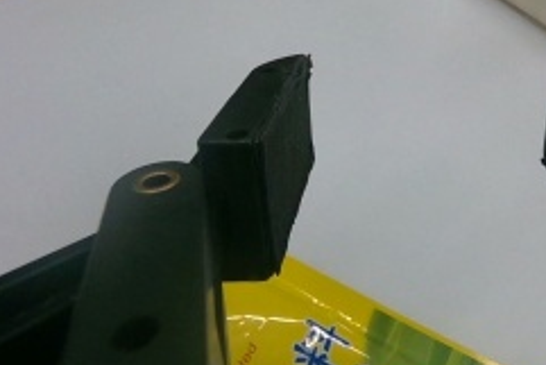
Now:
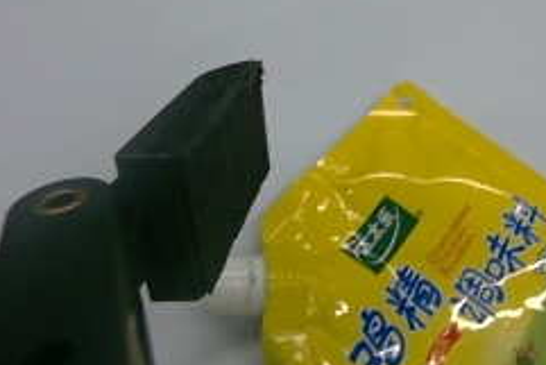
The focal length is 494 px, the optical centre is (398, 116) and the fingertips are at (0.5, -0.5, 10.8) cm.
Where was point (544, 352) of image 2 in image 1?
out of view
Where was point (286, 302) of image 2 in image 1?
out of view
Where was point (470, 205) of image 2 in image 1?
[254, 344]
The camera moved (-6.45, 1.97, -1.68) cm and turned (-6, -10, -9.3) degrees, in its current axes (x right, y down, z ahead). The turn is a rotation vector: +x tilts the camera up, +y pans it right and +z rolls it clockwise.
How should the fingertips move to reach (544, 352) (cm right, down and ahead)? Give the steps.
In image 1: out of view, so can't triangulate
Depth ~ 18.3 cm
Right of the camera = (x - centre x) * depth / focal length = (544 - 398) * 18.3 / 494 = 5.4 cm
Down from the camera = (y - centre y) * depth / focal length = (352 - 116) * 18.3 / 494 = 8.7 cm
Offset = (right, down, depth) - fingertips = (5.4, 8.7, 18.3) - (0.5, -0.5, 10.8) = (4.9, 9.2, 7.5) cm
Would closing now pinch that exact spot? no
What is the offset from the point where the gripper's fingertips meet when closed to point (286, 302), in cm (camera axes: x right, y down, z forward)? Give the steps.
In image 1: out of view, so can't triangulate
Depth ~ 18.0 cm
Right of the camera = (x - centre x) * depth / focal length = (286 - 398) * 18.0 / 494 = -4.1 cm
Down from the camera = (y - centre y) * depth / focal length = (302 - 116) * 18.0 / 494 = 6.8 cm
Offset = (right, down, depth) - fingertips = (-4.1, 6.8, 18.0) - (0.5, -0.5, 10.8) = (-4.6, 7.3, 7.2) cm
Would closing now pinch that exact spot? no
